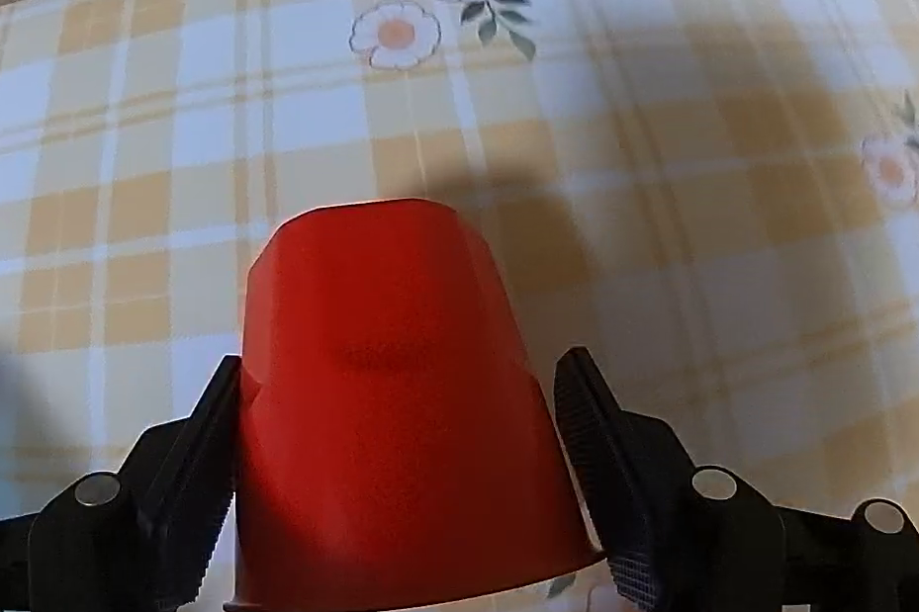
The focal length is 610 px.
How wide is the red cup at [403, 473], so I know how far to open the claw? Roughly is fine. about 5 centimetres
